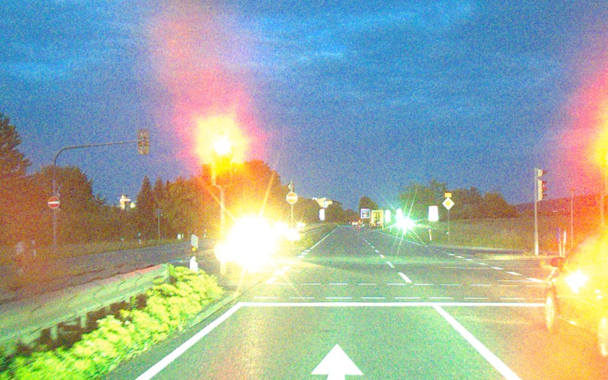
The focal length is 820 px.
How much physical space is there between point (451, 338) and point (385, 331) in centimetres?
107

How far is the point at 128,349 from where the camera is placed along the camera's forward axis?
9.08 m

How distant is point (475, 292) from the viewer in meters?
17.6

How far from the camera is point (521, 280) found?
21524 mm

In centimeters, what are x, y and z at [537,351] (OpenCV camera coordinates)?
(275, 181, 948)

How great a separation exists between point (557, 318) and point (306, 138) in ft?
115

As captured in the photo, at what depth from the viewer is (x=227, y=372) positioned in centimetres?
824

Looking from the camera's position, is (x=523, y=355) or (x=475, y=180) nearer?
(x=523, y=355)

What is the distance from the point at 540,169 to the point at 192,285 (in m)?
25.6

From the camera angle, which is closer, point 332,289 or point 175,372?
point 175,372

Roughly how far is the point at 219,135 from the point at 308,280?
4217mm

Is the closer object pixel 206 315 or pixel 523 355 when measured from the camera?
pixel 523 355

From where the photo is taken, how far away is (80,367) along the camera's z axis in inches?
280

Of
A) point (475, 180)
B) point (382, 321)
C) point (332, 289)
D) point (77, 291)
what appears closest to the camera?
point (77, 291)

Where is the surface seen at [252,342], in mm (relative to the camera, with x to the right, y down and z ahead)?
(-636, 1809, 10221)

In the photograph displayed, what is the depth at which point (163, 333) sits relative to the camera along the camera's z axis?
10047 millimetres

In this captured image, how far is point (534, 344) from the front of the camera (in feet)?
33.3

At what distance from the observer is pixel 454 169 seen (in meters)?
55.9

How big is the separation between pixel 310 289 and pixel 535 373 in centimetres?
1037

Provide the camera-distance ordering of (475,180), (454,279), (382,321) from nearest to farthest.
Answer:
(382,321) → (454,279) → (475,180)

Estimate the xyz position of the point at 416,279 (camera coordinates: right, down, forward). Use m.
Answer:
(2.99, 2.26, 21.67)

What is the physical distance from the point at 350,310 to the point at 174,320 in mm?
4030

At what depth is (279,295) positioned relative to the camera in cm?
1680
